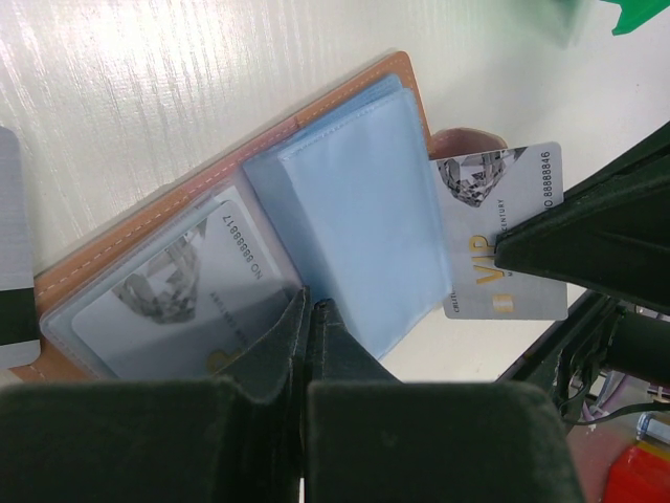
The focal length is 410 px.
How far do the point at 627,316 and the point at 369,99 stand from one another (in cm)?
39.9

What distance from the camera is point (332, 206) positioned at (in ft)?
0.433

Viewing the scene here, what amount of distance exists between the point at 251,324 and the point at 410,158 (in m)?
0.081

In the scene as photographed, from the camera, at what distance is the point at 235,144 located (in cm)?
12.3

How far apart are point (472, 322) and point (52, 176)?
214 mm

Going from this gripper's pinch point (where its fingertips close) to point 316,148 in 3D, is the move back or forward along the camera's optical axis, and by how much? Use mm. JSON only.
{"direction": "back", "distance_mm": 25}

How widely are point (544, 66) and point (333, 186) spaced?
0.590 ft

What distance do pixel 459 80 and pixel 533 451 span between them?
18.6cm

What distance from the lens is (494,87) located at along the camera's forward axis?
0.670ft

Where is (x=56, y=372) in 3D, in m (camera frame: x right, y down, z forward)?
(-0.069, 0.028, 0.099)

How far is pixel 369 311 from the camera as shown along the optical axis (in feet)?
0.498

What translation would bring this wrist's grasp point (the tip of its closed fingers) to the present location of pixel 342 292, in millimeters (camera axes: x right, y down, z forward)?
(8, -6, -7)

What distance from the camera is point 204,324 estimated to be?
0.119m

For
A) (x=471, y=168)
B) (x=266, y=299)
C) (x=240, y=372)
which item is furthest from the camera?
(x=471, y=168)

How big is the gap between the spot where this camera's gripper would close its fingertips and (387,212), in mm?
42

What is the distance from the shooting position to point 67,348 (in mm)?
96

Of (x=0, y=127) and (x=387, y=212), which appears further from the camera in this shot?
(x=387, y=212)

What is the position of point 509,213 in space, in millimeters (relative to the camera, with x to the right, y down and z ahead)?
(65, -16, 155)

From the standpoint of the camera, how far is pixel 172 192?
111 millimetres

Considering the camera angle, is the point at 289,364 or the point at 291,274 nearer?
the point at 289,364

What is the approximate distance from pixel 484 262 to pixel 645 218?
58 millimetres

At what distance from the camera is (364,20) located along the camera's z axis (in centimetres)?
14.4

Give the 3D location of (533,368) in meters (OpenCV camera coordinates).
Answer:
(0.158, 0.090, 0.329)

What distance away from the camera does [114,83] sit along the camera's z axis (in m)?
0.099

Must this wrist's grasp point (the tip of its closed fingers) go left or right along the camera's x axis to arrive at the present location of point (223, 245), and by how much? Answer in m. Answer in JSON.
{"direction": "left", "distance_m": 0.027}

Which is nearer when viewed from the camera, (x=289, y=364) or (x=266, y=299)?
(x=289, y=364)

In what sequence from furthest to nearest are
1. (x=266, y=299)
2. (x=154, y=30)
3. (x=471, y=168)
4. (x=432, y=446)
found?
(x=471, y=168) > (x=266, y=299) > (x=154, y=30) > (x=432, y=446)
